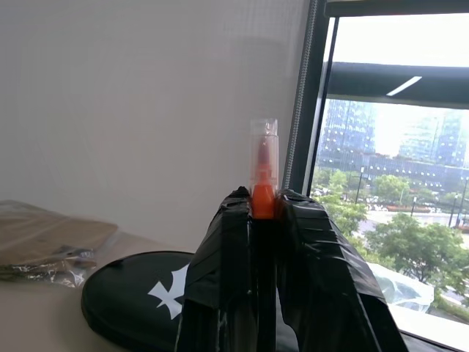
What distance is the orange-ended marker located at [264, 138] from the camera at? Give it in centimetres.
9.3 centimetres from the camera.

